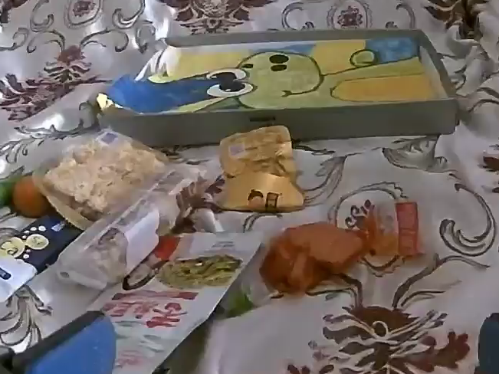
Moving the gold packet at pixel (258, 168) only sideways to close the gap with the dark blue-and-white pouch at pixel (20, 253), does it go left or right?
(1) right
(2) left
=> 2
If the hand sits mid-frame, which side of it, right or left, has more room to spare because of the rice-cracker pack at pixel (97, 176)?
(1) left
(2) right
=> 2
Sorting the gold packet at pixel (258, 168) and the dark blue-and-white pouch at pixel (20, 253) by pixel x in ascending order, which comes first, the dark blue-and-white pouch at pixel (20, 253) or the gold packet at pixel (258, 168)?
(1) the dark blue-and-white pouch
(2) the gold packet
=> 1
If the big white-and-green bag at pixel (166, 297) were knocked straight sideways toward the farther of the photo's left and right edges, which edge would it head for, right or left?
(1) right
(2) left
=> 1
